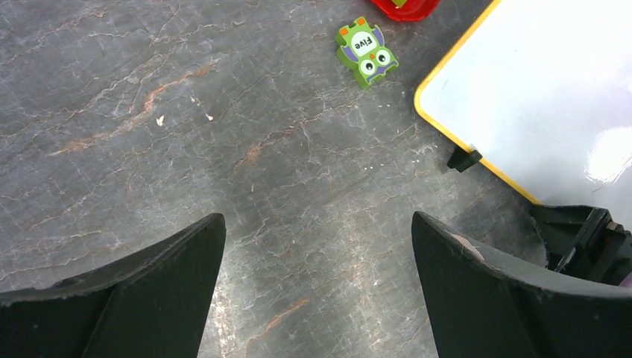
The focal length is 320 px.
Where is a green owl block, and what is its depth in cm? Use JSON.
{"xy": [363, 54], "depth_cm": 35.8}
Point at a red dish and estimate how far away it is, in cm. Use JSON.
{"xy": [400, 15], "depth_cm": 36.6}
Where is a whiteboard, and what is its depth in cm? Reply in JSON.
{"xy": [525, 93], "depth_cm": 34.5}
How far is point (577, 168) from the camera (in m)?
0.365
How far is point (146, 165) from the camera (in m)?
0.316
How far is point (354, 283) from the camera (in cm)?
36.0
